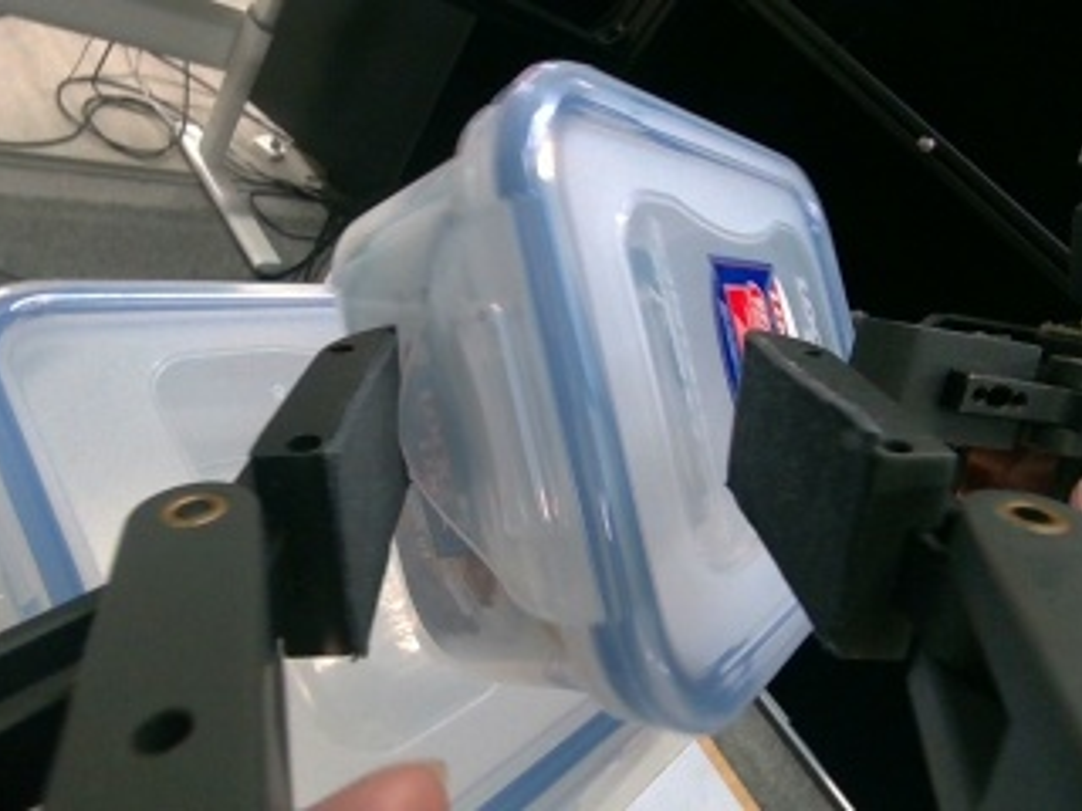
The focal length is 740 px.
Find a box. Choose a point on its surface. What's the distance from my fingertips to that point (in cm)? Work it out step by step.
Where the fingertips would meet: pixel (553, 374), depth ≈ 10.8 cm
Box: pixel (573, 268), depth ≈ 10.2 cm
Ahead = object depth - fingertip depth = 10.2 - 10.8 = -0.6 cm
Right of the fingertips ≈ 0.2 cm
Down from the fingertips ≈ -1.4 cm
Straight-line distance = sqrt(ahead^2 + right^2 + down^2) = sqrt((-0.6)^2 + 0.2^2 + (-1.4)^2) = 1.5 cm
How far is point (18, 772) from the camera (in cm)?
6.4
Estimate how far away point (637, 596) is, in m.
0.108
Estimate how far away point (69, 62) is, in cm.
175.2
